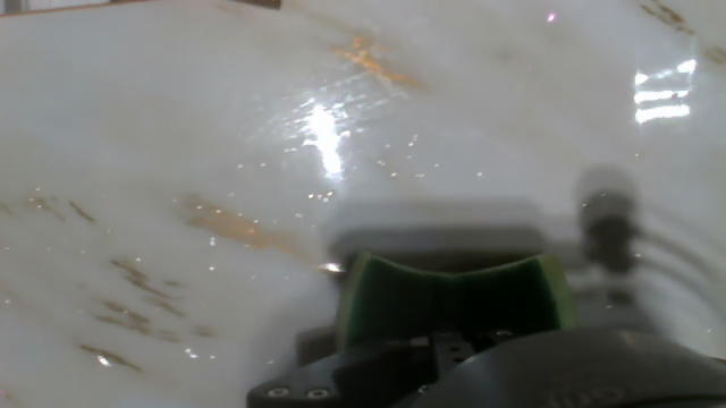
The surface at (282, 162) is 0.00 metres above the table.
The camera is 0.23 metres above the table.
